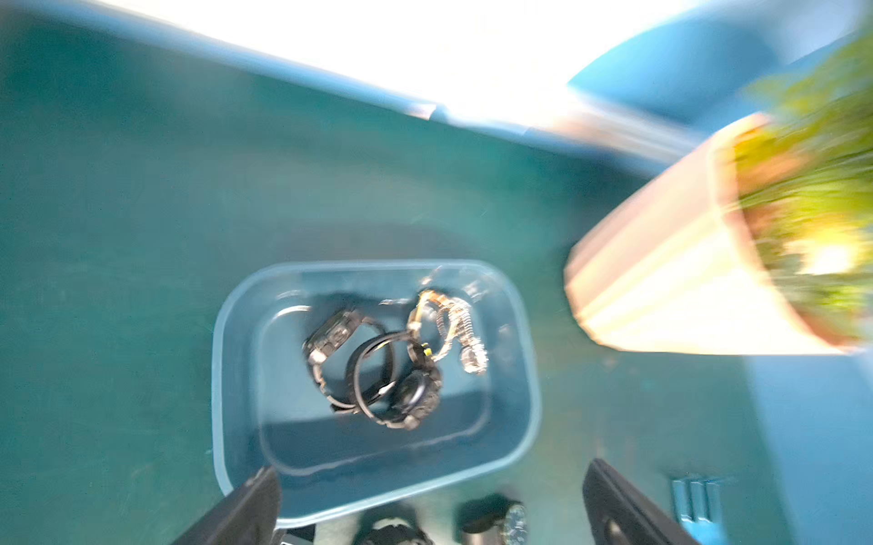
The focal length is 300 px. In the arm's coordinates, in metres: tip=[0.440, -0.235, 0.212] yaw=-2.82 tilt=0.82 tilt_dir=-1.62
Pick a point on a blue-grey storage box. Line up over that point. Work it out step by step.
Blue-grey storage box: at (350, 464)
Going straight down, the gripper lands at: (357, 408)
Error right in the image: about 0.000 m
Error up in the image: about -0.043 m
Image right, in the arm's axes = (cos(yaw), sin(yaw)) = (cos(-2.82), sin(-2.82)) = (-0.949, -0.316)
Image up, in the arm's axes = (-sin(yaw), cos(yaw)) = (0.316, -0.949)
Move = error right * image right + error up * image up = 0.000 * (-0.949, -0.316) + (-0.043) * (0.316, -0.949) = (-0.014, 0.041) m
Target = tip + move = (0.440, -0.235) + (-0.014, 0.041) = (0.426, -0.194) m
Length of the move = sqrt((-0.014)^2 + 0.041^2) = 0.043 m
Lined up to begin with (within 0.02 m)? 0.043 >= 0.02, so no
